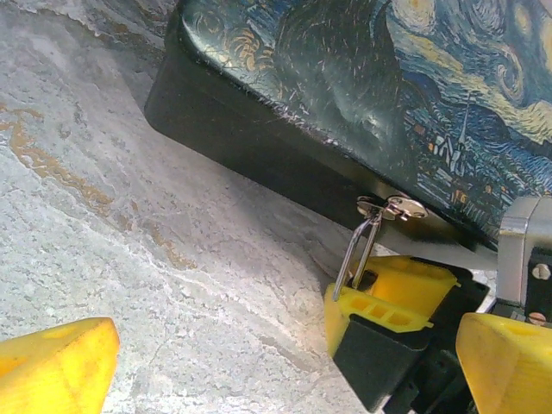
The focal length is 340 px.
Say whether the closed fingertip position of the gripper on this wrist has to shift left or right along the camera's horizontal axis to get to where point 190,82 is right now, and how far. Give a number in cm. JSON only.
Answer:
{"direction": "left", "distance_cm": 3.3}

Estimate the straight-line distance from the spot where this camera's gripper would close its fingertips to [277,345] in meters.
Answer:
0.12

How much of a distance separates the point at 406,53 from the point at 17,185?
0.609ft

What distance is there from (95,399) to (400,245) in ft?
0.63

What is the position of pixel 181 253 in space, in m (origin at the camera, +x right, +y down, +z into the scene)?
(-0.053, 0.024, 0.182)

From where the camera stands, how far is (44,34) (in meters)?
0.16

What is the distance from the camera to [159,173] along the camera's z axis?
7.06 inches

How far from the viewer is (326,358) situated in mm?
221

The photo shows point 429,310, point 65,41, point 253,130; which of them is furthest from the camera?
point 429,310

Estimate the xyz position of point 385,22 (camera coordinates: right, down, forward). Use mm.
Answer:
(47, -82, 149)

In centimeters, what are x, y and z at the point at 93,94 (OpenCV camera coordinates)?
(-9.3, -5.6, 16.7)

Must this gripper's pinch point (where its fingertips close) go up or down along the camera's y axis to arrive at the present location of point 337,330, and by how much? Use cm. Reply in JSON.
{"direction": "down", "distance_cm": 3.3}

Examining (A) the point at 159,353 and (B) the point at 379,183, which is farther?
(A) the point at 159,353

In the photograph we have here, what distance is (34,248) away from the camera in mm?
150

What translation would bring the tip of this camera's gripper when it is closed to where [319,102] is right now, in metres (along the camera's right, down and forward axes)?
(0.013, -0.075, 0.034)

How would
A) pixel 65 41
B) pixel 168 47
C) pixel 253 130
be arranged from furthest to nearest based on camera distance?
pixel 65 41, pixel 253 130, pixel 168 47

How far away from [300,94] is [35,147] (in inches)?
4.88

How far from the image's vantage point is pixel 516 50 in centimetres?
20.3

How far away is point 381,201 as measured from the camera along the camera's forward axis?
163 millimetres

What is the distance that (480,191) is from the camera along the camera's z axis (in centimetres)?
17.4

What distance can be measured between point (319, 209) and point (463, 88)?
10.3cm

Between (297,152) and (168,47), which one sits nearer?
(168,47)

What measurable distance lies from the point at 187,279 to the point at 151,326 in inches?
1.13

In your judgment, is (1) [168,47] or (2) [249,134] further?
(2) [249,134]

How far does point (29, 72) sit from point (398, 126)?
0.17 metres

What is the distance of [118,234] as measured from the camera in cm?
16.7

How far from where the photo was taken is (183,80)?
0.12 m
